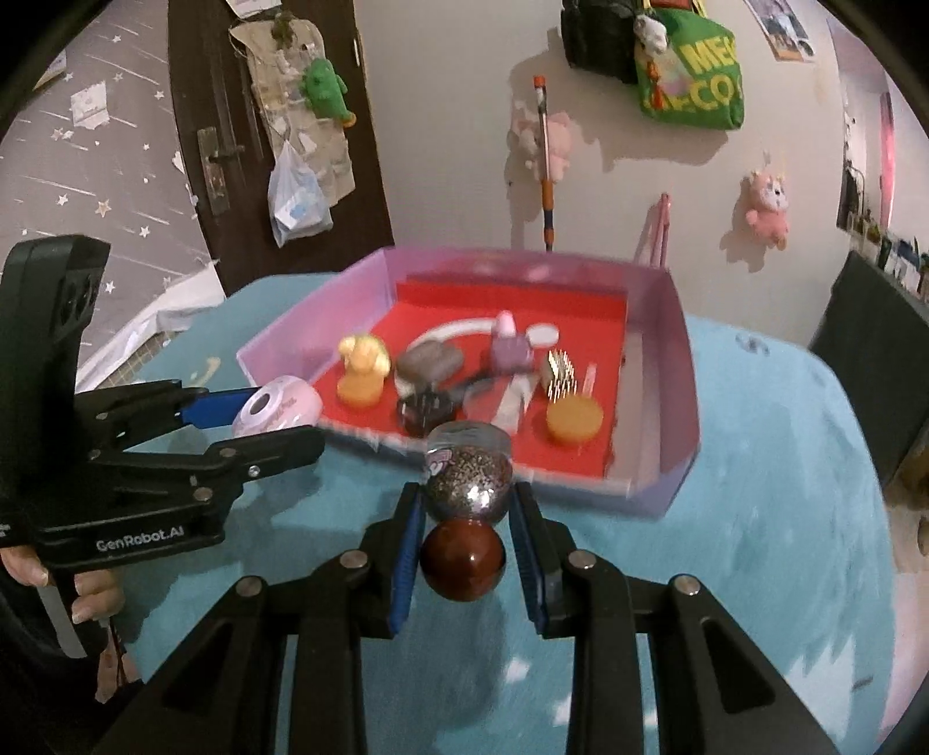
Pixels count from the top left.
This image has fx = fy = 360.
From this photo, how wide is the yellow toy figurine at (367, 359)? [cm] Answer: Around 3.7 cm.
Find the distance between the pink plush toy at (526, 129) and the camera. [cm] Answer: Around 86.0 cm.
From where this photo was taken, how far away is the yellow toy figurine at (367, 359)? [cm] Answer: Around 27.5 cm.
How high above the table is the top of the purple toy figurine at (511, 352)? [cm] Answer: Around 2.0 cm.
